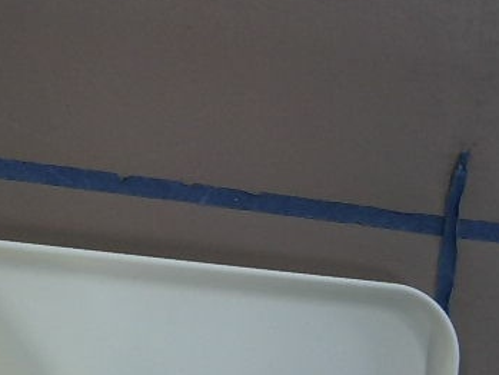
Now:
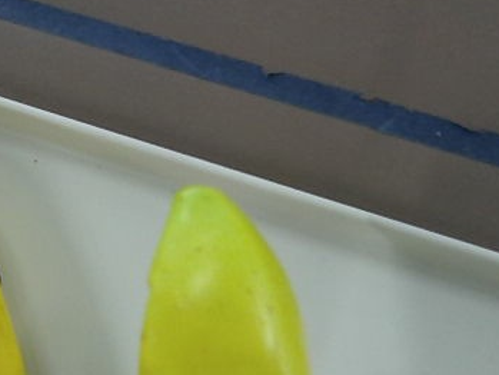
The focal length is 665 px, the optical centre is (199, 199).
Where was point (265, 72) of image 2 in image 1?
[120, 177]
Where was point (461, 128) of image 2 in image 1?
[248, 194]
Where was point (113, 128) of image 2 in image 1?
[19, 234]
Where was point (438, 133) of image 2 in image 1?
[235, 200]
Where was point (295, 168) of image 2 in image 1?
[151, 239]
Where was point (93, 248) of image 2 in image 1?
[24, 322]
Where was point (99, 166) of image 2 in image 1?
[16, 264]
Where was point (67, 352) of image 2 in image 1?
out of view
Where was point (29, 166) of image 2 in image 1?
out of view
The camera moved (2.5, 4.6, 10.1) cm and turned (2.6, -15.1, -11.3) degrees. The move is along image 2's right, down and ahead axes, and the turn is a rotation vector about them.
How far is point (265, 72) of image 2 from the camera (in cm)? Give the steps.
Same point in image 1: (120, 177)
Lens distortion: small
With the camera's turn undone = (120, 177) rotated by (-2.6, 15.1, 11.3) degrees = (298, 209)
Parallax in y = 209 - 72 = 137 px
Pixels from centre = 209 - 199 = 10 px
Depth = (focal length × move down - pixels from centre × move ahead) / parallax = (665 × 4.6 - 10 × 10.1) / 137 = (3059 - 101) / 137 = 2958 / 137 = 21.6 cm
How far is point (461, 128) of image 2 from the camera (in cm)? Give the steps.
Same point in image 1: (248, 194)
Lens distortion: small
With the camera's turn undone = (248, 194) rotated by (-2.6, 15.1, 11.3) degrees = (428, 253)
Parallax in y = 253 - 128 = 125 px
Pixels from centre = 253 - 199 = 54 px
Depth = (focal length × move down - pixels from centre × move ahead) / parallax = (665 × 4.6 - 54 × 10.1) / 125 = (3059 - 545.4) / 125 = 2513.6 / 125 = 20.1 cm
